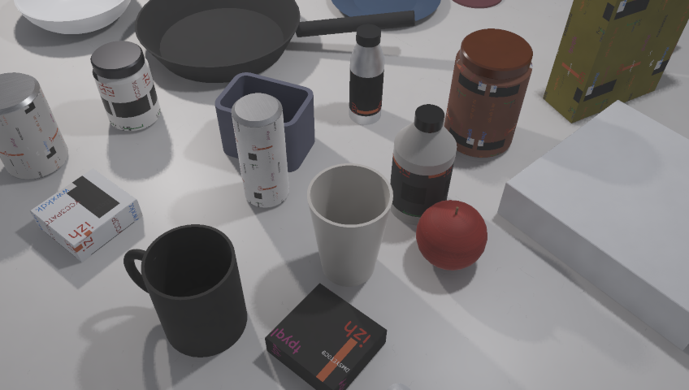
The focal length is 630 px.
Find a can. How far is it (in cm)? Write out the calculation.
Pixel: (28, 129)
Endpoints: (34, 78), (34, 179)
Size in the image = 179 - 78 = 101 px
Real size ≈ 12.2 cm
Depth = focal length · real size / size in the image = 630 · 12.2 / 101 = 76.1 cm
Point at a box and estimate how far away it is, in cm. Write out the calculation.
Pixel: (87, 214)
Endpoints: (53, 238), (119, 187)
Size in the image = √((119 - 53)² + (238 - 187)²) = 83 px
Real size ≈ 8.8 cm
Depth = focal length · real size / size in the image = 630 · 8.8 / 83 = 66.8 cm
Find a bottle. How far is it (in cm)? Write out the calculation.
Pixel: (366, 75)
Endpoints: (349, 73), (382, 75)
Size in the image = √((382 - 349)² + (75 - 73)²) = 33 px
Real size ≈ 4.1 cm
Depth = focal length · real size / size in the image = 630 · 4.1 / 33 = 78.3 cm
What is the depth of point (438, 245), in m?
0.635
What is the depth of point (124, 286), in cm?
66.0
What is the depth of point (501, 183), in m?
0.765
